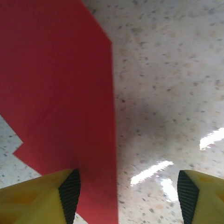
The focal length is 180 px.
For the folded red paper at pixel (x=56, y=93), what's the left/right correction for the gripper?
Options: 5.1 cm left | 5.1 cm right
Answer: 5.1 cm left
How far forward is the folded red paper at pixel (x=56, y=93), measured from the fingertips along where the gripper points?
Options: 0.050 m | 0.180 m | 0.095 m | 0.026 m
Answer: 0.050 m
